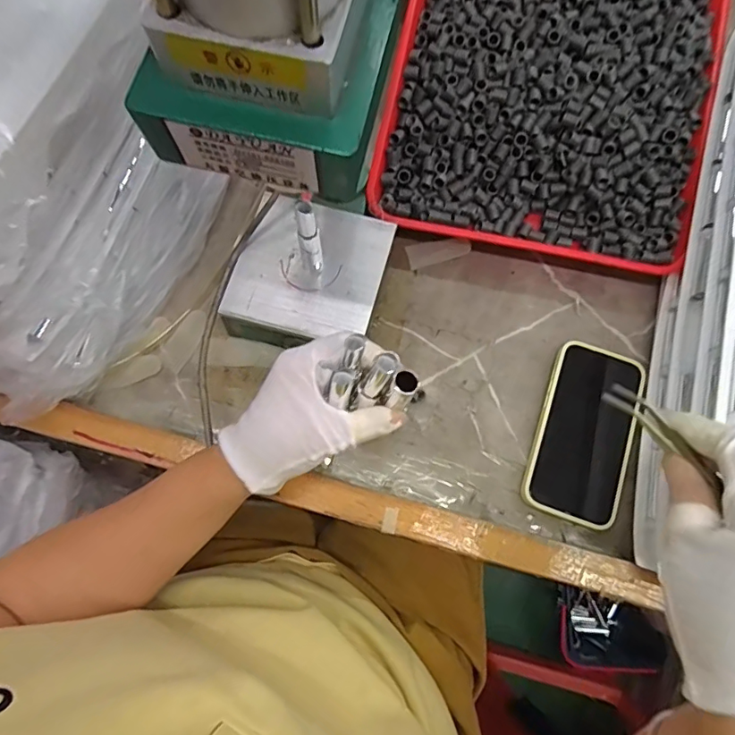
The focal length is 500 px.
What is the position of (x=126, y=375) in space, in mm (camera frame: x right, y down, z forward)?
(-209, 7, 432)

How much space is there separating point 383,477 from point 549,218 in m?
0.292

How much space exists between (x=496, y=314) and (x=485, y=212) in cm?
9.8

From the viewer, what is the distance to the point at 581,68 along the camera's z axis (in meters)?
0.459

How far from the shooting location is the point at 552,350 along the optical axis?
0.452 metres

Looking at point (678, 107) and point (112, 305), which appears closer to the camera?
point (112, 305)

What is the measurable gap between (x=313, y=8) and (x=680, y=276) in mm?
392

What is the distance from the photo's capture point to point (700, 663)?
0.654 feet

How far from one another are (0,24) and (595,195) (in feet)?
1.486

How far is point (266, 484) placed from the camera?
0.316 meters

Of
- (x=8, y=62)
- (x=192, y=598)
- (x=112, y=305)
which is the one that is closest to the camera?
(x=8, y=62)

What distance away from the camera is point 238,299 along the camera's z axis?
40.9cm

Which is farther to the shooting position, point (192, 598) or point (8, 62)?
point (192, 598)

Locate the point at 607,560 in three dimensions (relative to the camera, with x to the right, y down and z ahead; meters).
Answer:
(0.182, 0.146, 0.379)

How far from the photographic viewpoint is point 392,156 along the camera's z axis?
0.462m

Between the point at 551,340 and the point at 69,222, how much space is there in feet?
1.324

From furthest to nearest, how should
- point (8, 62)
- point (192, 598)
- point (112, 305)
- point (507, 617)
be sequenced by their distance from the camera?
point (507, 617) → point (112, 305) → point (192, 598) → point (8, 62)

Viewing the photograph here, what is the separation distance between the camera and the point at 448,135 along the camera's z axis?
0.454 m

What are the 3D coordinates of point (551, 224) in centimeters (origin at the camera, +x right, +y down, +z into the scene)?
(17.6, -13.6, 47.7)

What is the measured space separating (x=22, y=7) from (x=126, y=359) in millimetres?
246

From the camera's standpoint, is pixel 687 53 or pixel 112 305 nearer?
pixel 112 305

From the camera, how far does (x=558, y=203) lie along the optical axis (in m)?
0.477

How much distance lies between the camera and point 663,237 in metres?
0.448
